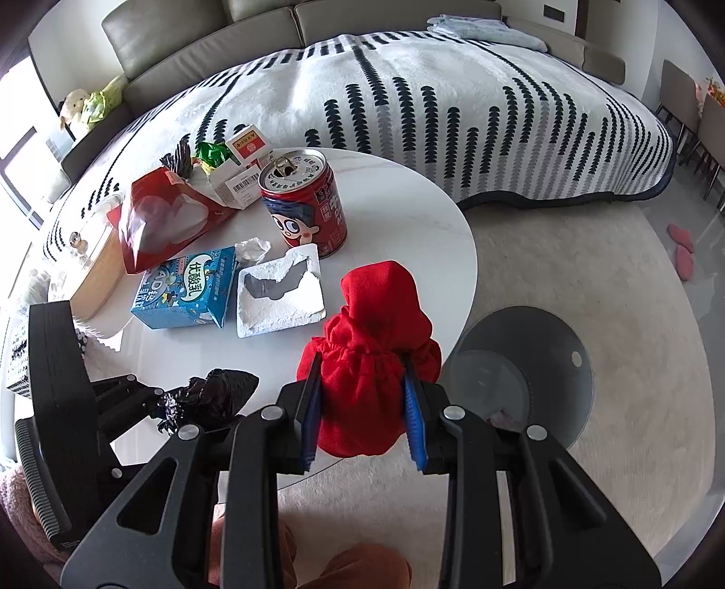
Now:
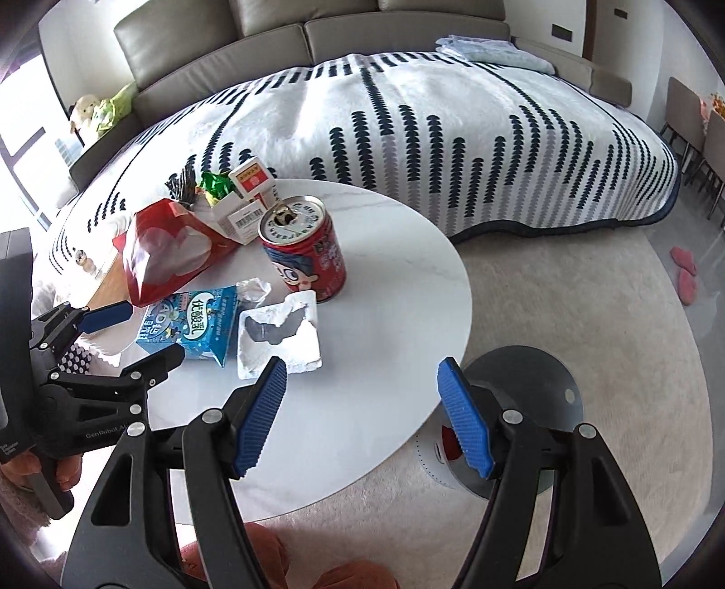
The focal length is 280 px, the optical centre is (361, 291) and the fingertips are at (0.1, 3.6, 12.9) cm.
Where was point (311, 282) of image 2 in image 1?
[313, 234]
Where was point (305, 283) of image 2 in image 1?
[306, 235]
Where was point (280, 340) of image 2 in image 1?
[282, 295]
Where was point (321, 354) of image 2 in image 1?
[324, 304]
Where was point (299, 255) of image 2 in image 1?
[301, 204]
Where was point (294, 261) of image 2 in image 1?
[295, 211]
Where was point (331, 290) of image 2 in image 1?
[333, 244]
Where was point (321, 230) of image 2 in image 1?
[323, 178]
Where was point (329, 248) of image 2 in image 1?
[330, 198]
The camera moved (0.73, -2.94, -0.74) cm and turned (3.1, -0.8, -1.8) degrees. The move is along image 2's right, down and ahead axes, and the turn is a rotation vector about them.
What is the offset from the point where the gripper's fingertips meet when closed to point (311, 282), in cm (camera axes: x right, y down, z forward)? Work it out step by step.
Same point in image 1: (313, 234)
Lens distortion: small
Without the rotation = (313, 234) rotated by (-3.1, 0.8, 1.8) degrees = (319, 248)
Shift in y = 248 - 282 = -34 px
Pixels from centre = 248 - 291 = -43 px
Depth = (focal length * move down - pixels from centre * move ahead) / shift = (280 * (-2.94) - (-43) * (-0.74)) / (-34) = (-823.2 - 31.82) / (-34) = -855.02 / (-34) = 25.1 cm
Right of the camera = (x - centre x) * depth / focal length = (311 - 361) * 25.1 / 280 = -4.5 cm
Down from the camera = (y - centre y) * depth / focal length = (282 - 291) * 25.1 / 280 = -0.8 cm
Offset = (right, down, depth) - fingertips = (-4.5, -0.8, 25.1) - (0.1, 3.6, 12.9) = (-4.6, -4.4, 12.2) cm
Between the fingers? no
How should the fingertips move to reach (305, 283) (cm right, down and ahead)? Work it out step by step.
Same point in image 1: (306, 235)
Lens distortion: small
Without the rotation = (306, 235) rotated by (-3.1, 0.8, 1.8) degrees = (312, 249)
Shift in y = 249 - 283 = -34 px
Pixels from centre = 249 - 291 = -42 px
Depth = (focal length * move down - pixels from centre * move ahead) / shift = (280 * (-2.94) - (-42) * (-0.74)) / (-34) = (-823.2 - 31.08) / (-34) = -854.28 / (-34) = 25.1 cm
Right of the camera = (x - centre x) * depth / focal length = (305 - 361) * 25.1 / 280 = -5.0 cm
Down from the camera = (y - centre y) * depth / focal length = (283 - 291) * 25.1 / 280 = -0.7 cm
Offset = (right, down, depth) - fingertips = (-5.0, -0.7, 25.1) - (0.1, 3.6, 12.9) = (-5.1, -4.3, 12.2) cm
Between the fingers? no
